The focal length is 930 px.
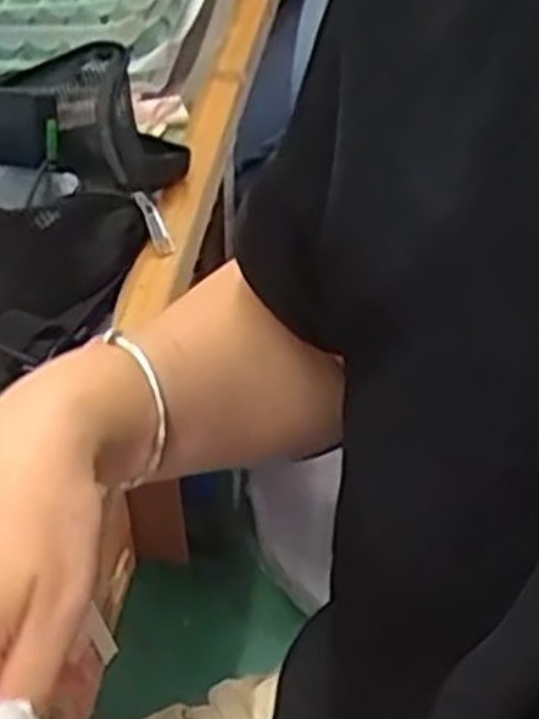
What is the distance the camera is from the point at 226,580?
1.21 m

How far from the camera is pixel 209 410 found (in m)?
0.39

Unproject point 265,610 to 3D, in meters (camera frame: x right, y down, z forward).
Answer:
(-0.005, 0.339, 1.242)

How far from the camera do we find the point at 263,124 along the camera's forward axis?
42.88 inches

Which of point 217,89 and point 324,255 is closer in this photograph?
point 324,255

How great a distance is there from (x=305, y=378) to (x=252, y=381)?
0.03 m

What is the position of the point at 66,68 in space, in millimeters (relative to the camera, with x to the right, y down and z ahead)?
(-147, -207, 687)

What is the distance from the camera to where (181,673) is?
46.40 inches

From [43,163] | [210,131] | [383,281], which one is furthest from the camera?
[210,131]

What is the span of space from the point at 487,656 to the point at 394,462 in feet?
0.21

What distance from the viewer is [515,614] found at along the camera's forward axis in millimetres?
254

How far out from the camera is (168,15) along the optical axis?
0.78 metres

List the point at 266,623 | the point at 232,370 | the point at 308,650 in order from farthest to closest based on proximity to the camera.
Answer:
the point at 266,623
the point at 308,650
the point at 232,370

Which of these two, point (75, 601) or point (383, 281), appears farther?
point (75, 601)

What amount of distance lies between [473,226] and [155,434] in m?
0.16

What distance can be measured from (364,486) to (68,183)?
0.39 m

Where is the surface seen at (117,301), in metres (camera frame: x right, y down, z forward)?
(-0.096, -0.036, 0.585)

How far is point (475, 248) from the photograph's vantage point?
0.827ft

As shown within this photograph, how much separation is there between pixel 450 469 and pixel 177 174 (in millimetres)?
428

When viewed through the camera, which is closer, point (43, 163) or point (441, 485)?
point (441, 485)

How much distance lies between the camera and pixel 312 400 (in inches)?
16.50

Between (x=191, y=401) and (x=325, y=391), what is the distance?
7.0 centimetres

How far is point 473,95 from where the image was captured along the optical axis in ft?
0.81
